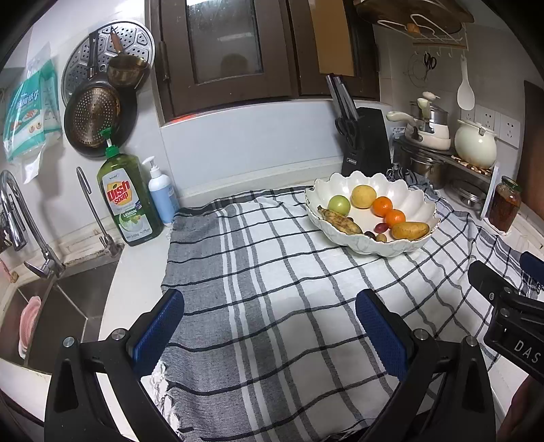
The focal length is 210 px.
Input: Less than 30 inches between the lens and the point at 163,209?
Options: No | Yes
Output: Yes
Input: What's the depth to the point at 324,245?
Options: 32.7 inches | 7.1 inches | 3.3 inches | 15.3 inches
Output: 15.3 inches
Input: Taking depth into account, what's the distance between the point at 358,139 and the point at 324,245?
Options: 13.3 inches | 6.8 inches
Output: 13.3 inches
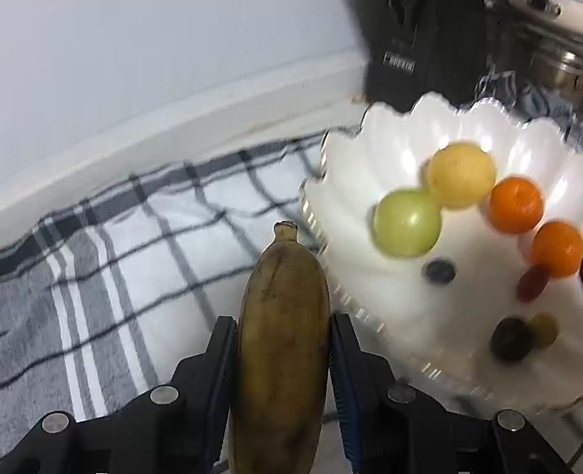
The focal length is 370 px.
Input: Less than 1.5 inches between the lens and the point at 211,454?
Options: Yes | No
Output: No
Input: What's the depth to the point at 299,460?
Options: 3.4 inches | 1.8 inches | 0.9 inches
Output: 3.4 inches
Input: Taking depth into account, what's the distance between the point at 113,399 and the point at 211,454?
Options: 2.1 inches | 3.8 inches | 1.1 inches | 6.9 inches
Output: 6.9 inches
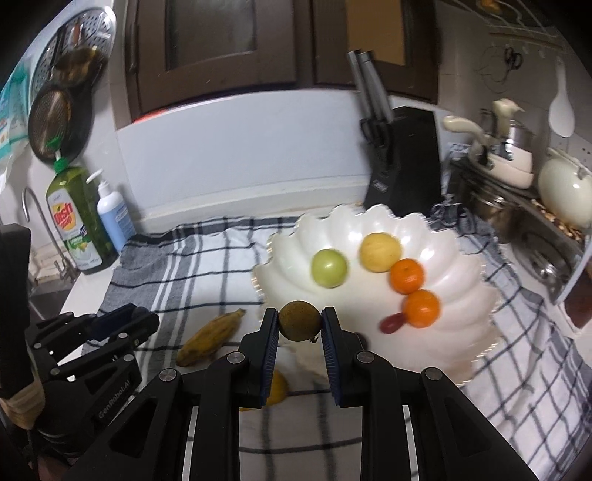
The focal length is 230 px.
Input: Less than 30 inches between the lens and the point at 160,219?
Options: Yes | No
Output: Yes
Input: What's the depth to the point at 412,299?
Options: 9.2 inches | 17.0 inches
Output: 9.2 inches
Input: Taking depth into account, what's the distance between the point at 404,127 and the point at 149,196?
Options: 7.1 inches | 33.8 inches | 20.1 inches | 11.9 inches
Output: 20.1 inches
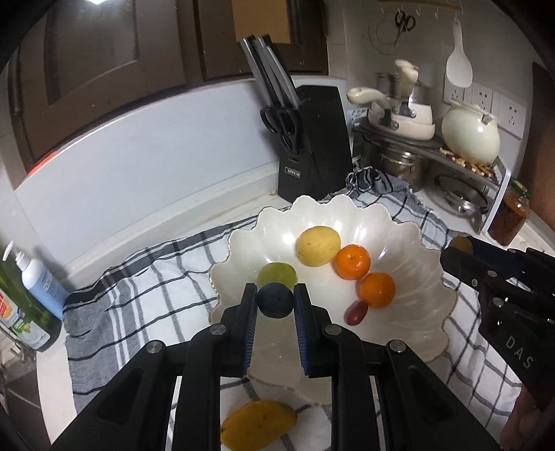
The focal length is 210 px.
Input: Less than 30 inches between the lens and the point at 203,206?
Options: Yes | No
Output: Yes
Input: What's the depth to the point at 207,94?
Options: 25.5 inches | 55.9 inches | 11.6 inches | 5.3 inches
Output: 11.6 inches
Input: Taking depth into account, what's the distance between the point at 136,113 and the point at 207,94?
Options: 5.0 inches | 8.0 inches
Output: 5.0 inches
